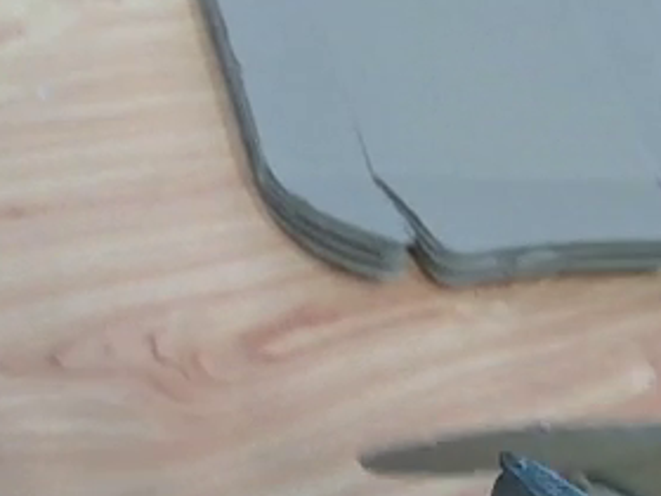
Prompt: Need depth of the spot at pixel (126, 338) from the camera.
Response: Close to 15.6 inches.

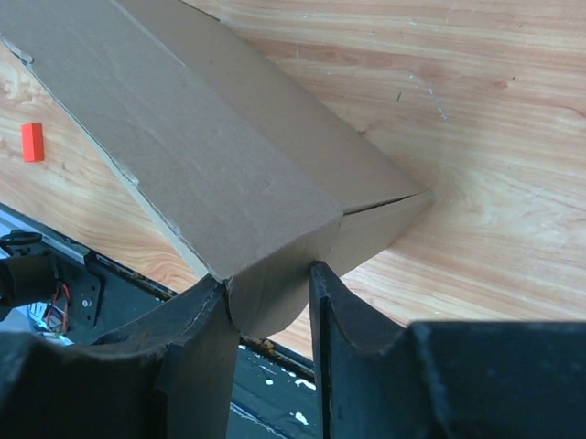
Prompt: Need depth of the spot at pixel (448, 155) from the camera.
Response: Close to 11.6 inches.

